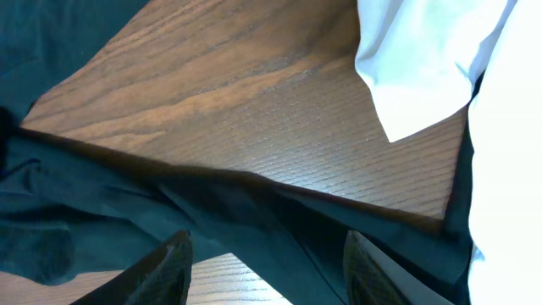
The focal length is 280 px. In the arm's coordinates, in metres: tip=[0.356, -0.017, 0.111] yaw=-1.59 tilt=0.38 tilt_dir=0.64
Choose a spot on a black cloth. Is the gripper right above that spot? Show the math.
Black cloth: at (89, 215)
Where the gripper would land: (307, 176)
Error right in the image ≈ -0.212 m
Error up in the image ≈ -0.052 m
Image right, in the arm's axes = (cos(yaw), sin(yaw)) = (cos(-1.59), sin(-1.59)) = (-0.019, -1.000)
Image up, in the arm's axes = (-sin(yaw), cos(yaw)) = (1.000, -0.019)
Move = error right × image right + error up × image up = -0.212 × (-0.019, -1.000) + (-0.052) × (1.000, -0.019) = (-0.048, 0.213) m
New position = tip + move = (0.356, -0.017) + (-0.048, 0.213) = (0.308, 0.196) m
Length of the move = √((-0.048)² + 0.213²) = 0.218 m
Lined up (within 0.02 m)? 0.218 ≥ 0.02, so no
